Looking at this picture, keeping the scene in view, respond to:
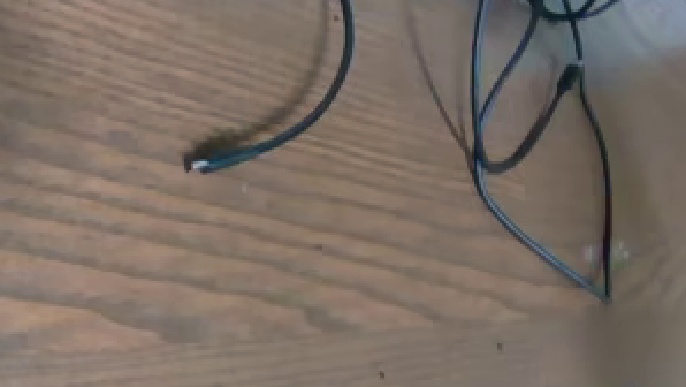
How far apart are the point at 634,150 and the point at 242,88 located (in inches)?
18.88

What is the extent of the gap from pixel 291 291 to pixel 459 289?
13.9cm

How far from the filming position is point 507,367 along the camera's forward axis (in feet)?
1.55

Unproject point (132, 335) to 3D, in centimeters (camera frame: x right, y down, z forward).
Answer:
(-7.8, 5.2, 27.1)

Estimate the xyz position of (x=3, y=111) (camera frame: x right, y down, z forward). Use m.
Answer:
(-0.116, -0.028, 0.244)

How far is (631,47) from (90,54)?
0.60 metres

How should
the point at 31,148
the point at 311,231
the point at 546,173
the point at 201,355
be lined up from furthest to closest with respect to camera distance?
the point at 546,173, the point at 311,231, the point at 201,355, the point at 31,148

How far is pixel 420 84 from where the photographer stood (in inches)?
17.64

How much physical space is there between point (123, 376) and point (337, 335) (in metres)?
0.12

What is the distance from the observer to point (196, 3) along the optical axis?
0.32m

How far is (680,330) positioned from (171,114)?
22.80 inches

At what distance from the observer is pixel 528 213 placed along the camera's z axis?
52.5cm

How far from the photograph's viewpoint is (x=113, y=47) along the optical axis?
283mm

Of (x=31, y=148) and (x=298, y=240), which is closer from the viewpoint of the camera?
(x=31, y=148)

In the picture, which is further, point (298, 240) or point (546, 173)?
point (546, 173)

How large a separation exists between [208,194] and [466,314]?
199 mm

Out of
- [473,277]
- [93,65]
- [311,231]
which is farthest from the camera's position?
[473,277]

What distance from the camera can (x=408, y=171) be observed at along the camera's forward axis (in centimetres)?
42.3

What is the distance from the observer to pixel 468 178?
0.47 meters

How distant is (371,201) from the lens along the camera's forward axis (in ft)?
1.30

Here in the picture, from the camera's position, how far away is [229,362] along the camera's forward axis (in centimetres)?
30.4

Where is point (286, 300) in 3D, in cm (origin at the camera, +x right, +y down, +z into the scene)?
(-2.6, 4.8, 33.6)

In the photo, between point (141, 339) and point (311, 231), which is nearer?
point (141, 339)
